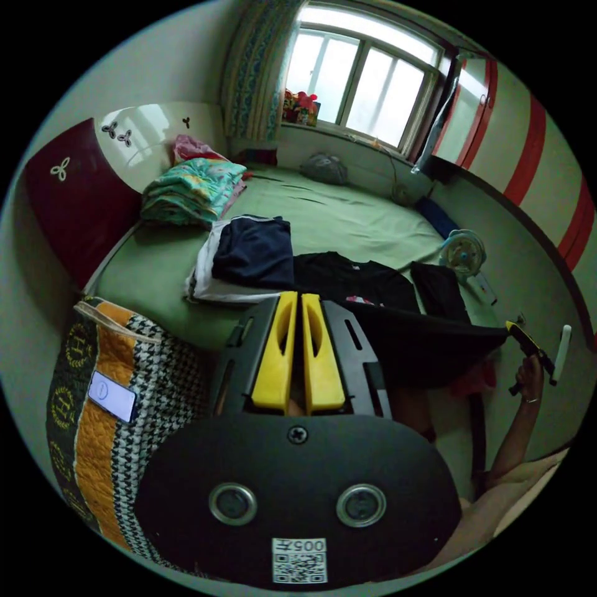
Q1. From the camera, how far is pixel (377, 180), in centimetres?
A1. 175.2 centimetres

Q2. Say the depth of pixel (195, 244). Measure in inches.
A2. 27.4 inches

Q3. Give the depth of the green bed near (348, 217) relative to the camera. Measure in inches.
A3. 45.5 inches

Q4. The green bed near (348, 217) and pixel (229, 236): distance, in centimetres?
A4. 91.8 centimetres

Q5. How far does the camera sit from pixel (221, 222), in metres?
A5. 0.728 metres

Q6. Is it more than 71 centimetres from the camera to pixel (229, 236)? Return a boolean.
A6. false

